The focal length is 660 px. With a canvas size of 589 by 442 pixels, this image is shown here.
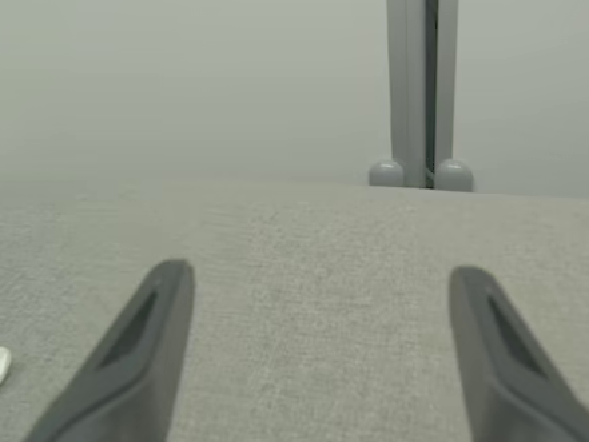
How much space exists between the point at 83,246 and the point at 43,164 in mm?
519

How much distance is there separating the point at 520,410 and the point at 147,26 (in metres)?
0.665

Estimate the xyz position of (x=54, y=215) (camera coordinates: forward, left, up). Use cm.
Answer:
(39.3, 14.3, 0.3)

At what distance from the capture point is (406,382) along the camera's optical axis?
23.5cm

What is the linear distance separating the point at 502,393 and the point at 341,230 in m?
0.263

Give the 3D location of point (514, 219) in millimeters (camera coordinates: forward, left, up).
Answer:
(341, -117, 1)

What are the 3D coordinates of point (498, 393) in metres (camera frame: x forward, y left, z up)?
(0.080, -0.026, -0.022)

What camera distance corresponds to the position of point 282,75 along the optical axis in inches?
25.86

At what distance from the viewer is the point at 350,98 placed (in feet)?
2.121

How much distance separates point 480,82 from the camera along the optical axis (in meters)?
0.606

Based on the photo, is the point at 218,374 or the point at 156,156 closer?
the point at 218,374

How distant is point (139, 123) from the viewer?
0.743 metres

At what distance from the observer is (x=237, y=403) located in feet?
0.771

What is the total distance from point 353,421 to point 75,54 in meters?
0.618

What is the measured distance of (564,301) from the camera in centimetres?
27.0

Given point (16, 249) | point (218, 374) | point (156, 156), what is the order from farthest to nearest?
point (156, 156) → point (16, 249) → point (218, 374)

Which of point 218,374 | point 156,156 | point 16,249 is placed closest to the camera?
point 218,374

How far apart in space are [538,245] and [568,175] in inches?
13.66

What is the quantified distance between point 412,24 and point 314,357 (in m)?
0.427

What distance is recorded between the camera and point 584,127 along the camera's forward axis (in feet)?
1.951

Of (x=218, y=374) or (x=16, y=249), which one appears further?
(x=16, y=249)

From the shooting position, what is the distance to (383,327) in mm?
263
